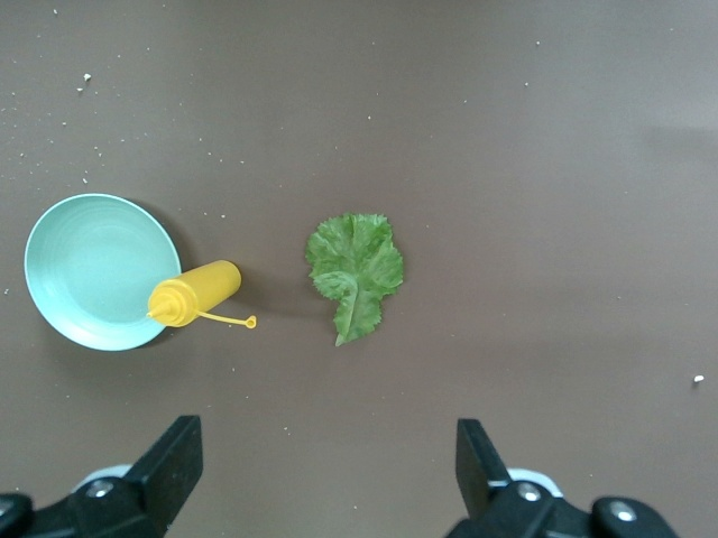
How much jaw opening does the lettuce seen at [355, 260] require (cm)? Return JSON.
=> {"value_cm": 11.0}
